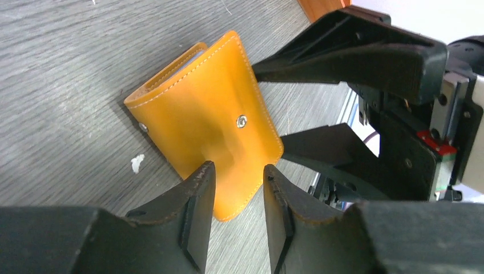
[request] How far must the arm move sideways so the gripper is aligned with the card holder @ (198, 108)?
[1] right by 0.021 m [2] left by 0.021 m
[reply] 2
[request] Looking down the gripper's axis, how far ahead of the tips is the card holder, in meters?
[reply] 0.015 m
